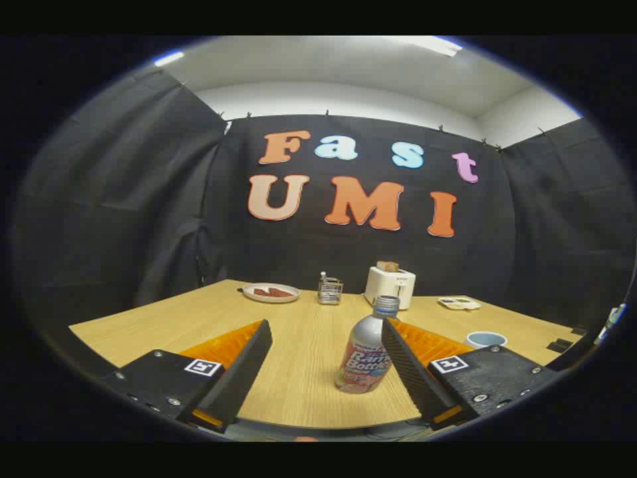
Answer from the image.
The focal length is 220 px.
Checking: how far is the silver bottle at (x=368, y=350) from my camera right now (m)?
0.197

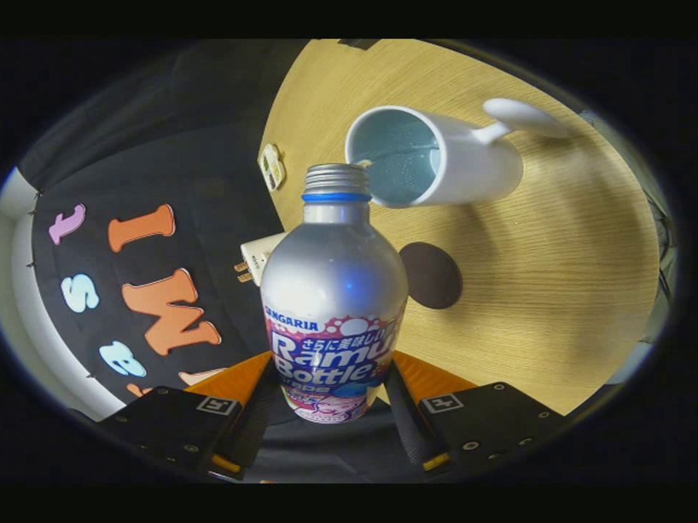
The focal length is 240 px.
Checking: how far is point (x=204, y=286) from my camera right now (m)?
0.567

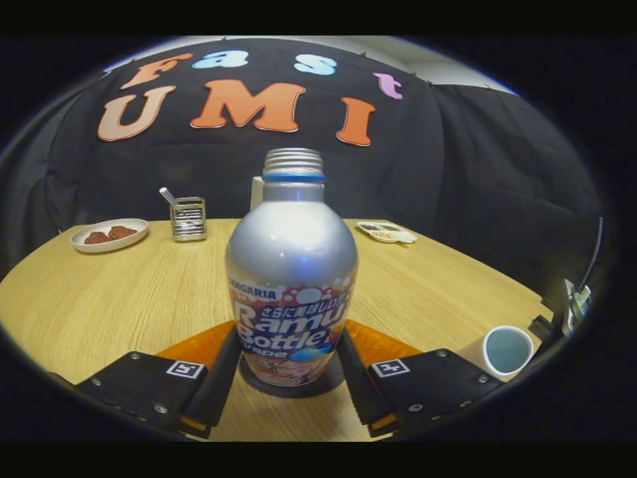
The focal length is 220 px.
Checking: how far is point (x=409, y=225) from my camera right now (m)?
0.863

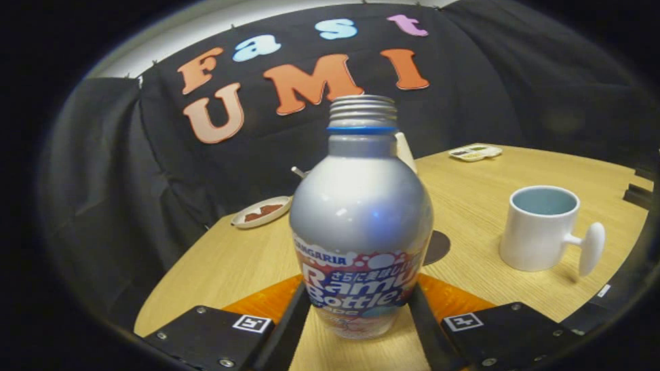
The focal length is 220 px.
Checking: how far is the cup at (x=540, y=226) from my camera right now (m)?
0.110

